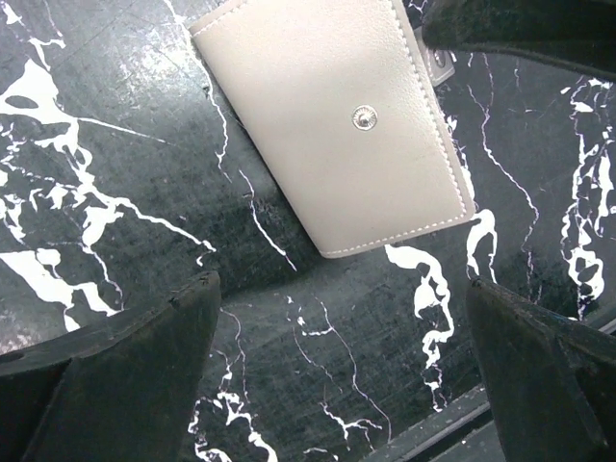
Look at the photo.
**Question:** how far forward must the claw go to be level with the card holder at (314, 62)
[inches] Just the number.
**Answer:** 2.2

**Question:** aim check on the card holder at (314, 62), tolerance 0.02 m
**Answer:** No.

